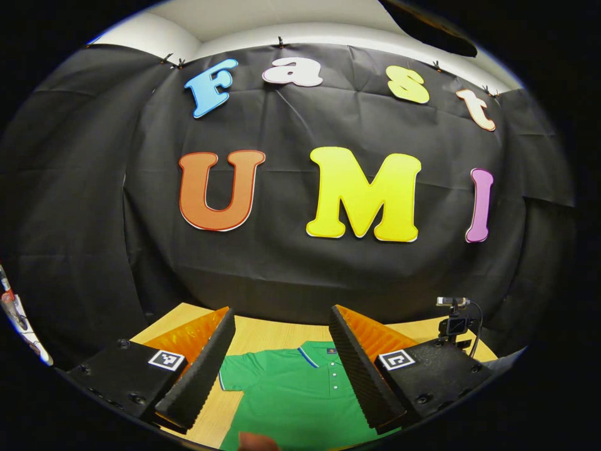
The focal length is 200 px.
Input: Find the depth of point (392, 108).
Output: 54.0 centimeters
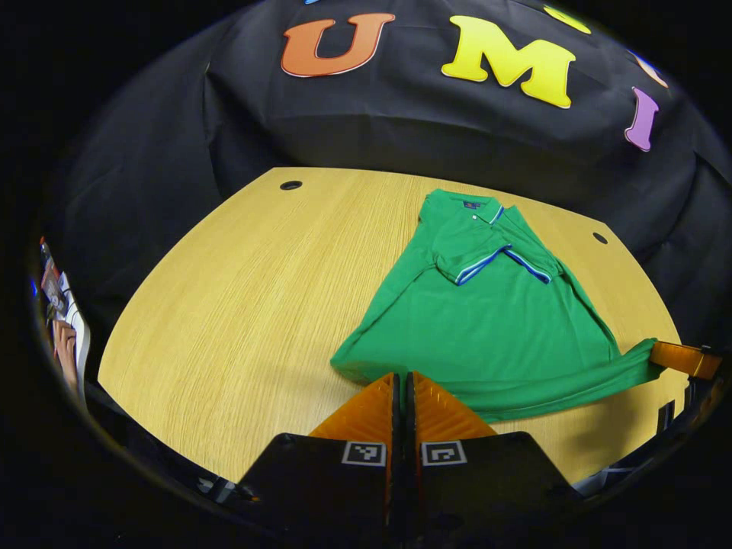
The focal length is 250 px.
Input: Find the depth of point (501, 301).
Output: 26.7 centimeters
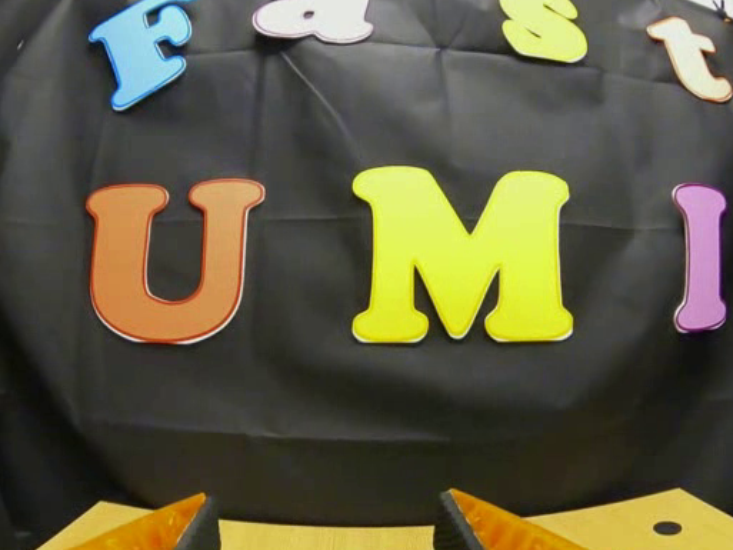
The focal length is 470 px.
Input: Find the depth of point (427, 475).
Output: 61.8 centimeters
